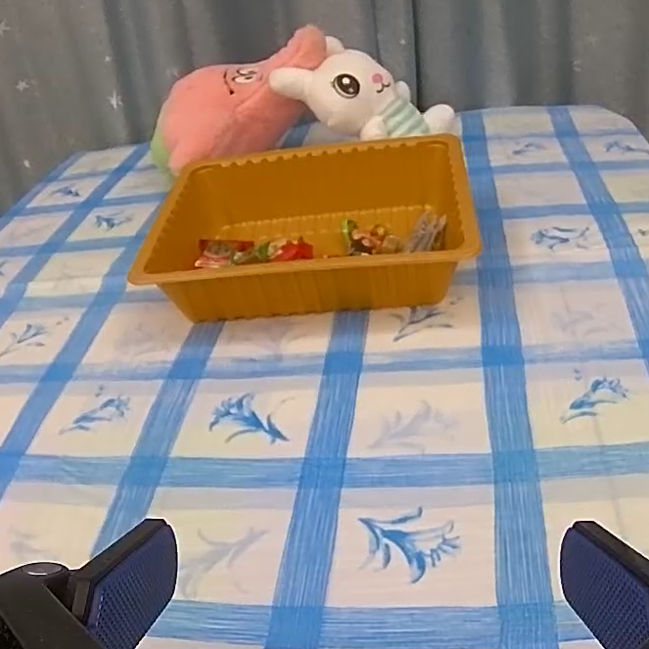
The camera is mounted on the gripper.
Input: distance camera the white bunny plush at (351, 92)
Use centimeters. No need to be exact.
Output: 72
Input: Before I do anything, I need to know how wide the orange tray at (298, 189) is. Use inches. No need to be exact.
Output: 11
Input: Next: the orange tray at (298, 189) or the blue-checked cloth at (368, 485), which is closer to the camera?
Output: blue-checked cloth
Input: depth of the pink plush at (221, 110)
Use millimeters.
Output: 755
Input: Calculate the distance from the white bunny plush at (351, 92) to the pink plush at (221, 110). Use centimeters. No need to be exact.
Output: 15
